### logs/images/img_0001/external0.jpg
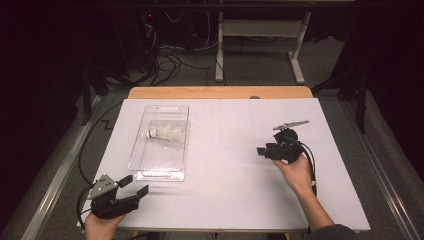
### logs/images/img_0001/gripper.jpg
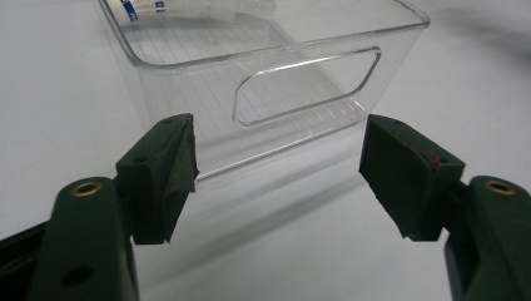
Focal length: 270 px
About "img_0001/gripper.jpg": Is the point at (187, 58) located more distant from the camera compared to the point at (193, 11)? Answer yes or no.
No.
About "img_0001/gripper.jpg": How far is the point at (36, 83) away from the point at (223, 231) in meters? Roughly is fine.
0.16m.
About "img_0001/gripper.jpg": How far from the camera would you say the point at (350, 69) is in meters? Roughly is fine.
0.25m.
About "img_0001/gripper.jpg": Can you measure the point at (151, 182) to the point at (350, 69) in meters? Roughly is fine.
0.23m.
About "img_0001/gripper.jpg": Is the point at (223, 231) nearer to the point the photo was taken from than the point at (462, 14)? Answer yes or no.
Yes.
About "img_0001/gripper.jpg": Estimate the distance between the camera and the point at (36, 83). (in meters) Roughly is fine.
0.18m.
